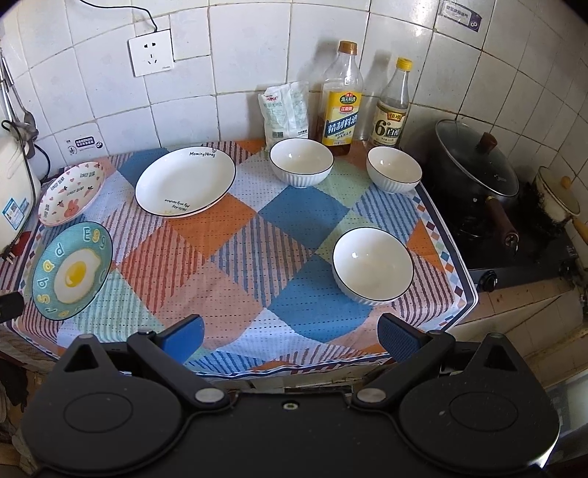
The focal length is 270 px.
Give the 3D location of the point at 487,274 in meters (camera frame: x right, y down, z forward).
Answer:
(0.461, 0.049, 0.525)

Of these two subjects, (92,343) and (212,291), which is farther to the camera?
(212,291)

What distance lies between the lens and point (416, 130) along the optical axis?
0.622m

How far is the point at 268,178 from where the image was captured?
1.762ft

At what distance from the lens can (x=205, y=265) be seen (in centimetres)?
41.8

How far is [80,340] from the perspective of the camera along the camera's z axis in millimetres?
70

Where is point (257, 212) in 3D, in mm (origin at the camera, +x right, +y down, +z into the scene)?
(-61, -73, 485)

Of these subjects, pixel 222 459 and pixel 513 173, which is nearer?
pixel 222 459

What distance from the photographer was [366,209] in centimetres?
50.8

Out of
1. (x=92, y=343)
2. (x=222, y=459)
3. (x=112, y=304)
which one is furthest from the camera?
(x=112, y=304)

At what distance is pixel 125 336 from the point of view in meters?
0.343

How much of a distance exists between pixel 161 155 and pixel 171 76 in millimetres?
193

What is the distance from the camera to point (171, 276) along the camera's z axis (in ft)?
1.320

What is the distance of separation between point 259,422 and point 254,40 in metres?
0.580

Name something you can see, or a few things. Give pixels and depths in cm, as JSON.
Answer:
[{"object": "white plate", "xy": [186, 179], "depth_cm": 51.9}, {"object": "teal egg plate", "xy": [72, 270], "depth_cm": 38.4}, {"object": "lidded black pot", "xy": [478, 168], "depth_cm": 46.6}, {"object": "white bag", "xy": [285, 110], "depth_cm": 51.8}, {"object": "pink rabbit plate", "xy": [72, 192], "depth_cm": 49.1}]

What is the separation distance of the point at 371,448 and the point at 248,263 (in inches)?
15.49

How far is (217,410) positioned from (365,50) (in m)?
0.627

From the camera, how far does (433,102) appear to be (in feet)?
1.799
